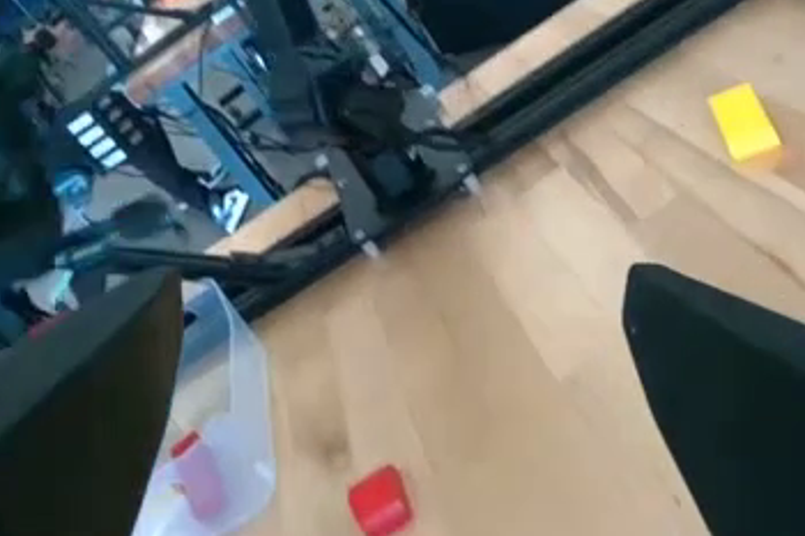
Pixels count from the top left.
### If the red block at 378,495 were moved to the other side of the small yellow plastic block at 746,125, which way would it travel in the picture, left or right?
right

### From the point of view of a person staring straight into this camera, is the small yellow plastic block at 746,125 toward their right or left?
left

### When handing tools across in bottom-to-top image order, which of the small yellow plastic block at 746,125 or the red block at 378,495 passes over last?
the small yellow plastic block

